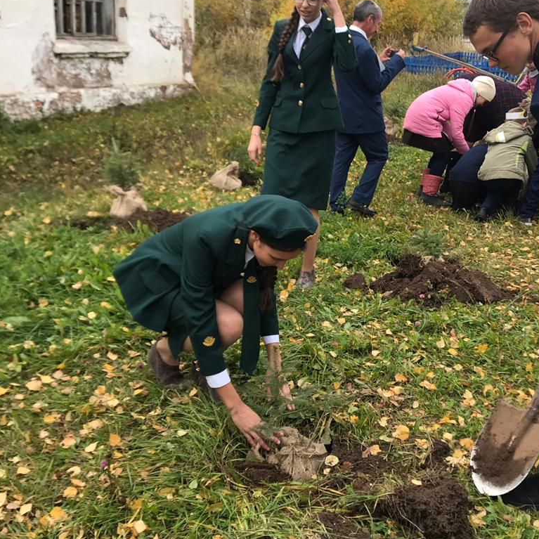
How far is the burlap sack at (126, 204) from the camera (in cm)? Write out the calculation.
Edge pixels: (110, 207), (147, 207)
Real span ~ 31.2 cm
Span in pixels = 147 - 110 = 37 px
Focal length ~ 660 px
Depth = focal length * real span / span in pixels = 660 * 31.2 / 37 = 556.5 cm
